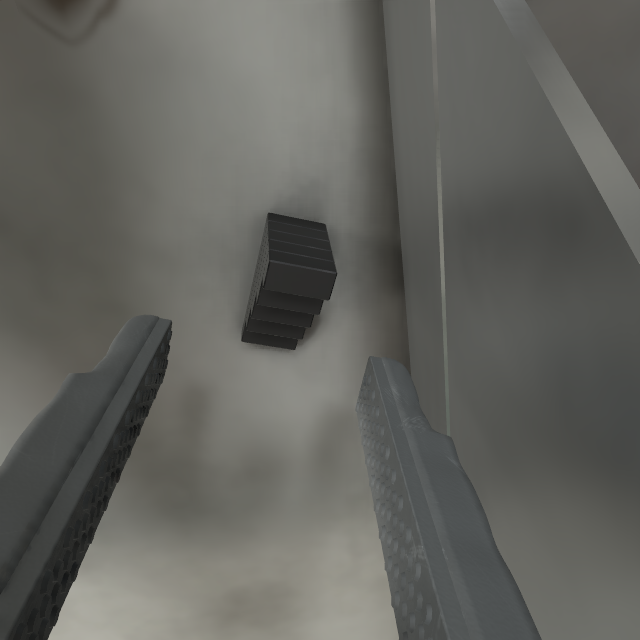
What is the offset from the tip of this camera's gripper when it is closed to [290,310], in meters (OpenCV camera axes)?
(0.003, -0.016, 0.080)

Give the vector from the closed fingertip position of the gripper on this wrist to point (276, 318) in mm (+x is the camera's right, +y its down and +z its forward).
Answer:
(-3, -13, 81)

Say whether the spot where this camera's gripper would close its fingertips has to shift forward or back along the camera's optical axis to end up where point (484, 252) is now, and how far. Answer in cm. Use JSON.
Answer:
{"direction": "back", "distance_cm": 3.0}

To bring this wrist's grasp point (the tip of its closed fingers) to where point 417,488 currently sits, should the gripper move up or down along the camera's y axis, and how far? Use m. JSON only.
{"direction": "down", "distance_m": 0.019}

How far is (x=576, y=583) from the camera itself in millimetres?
113

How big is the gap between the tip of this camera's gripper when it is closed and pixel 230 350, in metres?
0.12

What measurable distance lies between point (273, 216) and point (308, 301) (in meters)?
0.04

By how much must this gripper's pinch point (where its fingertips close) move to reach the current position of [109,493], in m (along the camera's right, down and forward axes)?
(-0.025, 0.020, -0.052)

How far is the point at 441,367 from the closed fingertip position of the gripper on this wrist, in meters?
0.07

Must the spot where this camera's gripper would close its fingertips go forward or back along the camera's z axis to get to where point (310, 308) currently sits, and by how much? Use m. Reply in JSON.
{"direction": "forward", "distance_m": 0.069}

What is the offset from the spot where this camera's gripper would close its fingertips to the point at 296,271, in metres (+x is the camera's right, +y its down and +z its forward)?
(0.006, -0.030, 0.050)

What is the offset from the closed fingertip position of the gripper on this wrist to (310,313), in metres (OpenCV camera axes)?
(0.011, -0.015, 0.071)

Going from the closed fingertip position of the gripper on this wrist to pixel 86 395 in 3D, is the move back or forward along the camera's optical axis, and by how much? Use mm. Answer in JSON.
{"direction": "back", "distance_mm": 50}

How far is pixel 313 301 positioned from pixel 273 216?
41 millimetres

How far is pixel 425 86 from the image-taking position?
0.549ft

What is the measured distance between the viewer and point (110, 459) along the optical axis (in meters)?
0.11

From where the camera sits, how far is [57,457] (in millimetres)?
98

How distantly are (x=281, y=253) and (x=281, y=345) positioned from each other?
0.217 ft

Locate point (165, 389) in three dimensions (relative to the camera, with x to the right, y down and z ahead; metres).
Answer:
(-0.075, 0.034, 0.296)

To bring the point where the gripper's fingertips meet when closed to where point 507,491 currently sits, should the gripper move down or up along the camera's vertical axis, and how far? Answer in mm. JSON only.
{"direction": "down", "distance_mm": 30}
